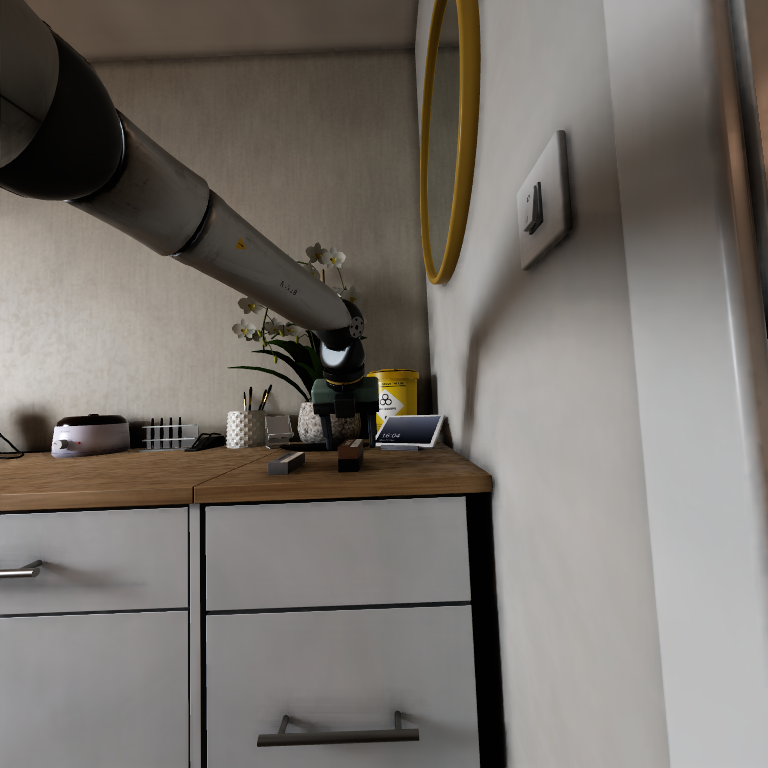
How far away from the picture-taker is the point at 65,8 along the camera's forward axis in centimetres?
105.7

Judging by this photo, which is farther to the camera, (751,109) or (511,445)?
(511,445)

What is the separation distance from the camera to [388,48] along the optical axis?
121.4 cm

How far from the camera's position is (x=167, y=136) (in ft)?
3.935

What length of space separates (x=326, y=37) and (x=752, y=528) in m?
1.675

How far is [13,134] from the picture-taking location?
0.481 ft

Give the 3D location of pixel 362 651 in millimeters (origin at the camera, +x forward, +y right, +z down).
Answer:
(496, -32, 397)

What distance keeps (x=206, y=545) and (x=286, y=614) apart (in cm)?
15.9

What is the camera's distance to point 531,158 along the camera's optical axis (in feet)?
1.117

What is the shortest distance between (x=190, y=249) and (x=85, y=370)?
1.193 metres

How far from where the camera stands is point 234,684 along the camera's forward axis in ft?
1.621

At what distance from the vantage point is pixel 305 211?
117.9 cm

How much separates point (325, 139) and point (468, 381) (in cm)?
109.9

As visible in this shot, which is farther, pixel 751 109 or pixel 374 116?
pixel 374 116

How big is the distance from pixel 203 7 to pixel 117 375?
122.3 cm

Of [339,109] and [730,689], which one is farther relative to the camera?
[339,109]

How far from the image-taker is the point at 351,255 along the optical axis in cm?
116.8

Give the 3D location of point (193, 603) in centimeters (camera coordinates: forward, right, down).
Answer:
(50.2, -28.6, 32.9)

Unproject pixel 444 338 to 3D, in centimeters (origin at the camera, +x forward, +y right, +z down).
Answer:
(86.2, 15.6, -11.7)

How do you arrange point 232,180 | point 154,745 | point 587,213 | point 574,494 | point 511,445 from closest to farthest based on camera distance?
point 587,213
point 574,494
point 511,445
point 154,745
point 232,180

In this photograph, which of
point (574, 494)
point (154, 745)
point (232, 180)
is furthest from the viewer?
point (232, 180)

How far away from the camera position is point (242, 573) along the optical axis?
19.85 inches

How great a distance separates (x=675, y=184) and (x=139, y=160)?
0.338 m
